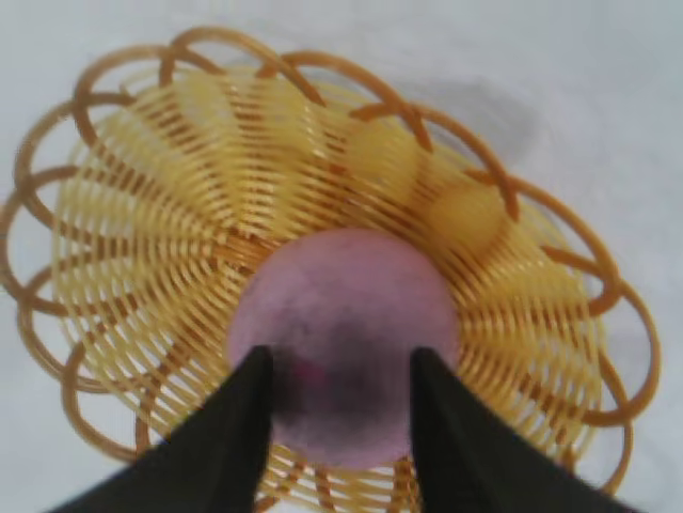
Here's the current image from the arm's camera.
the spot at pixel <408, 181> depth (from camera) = 156 millimeters
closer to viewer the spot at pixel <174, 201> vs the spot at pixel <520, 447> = The spot at pixel <520, 447>
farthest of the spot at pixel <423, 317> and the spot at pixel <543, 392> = The spot at pixel <543, 392>
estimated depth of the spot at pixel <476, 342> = 168 millimeters
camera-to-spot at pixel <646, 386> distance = 180 millimeters
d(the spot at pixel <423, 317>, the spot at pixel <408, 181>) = 45 millimeters
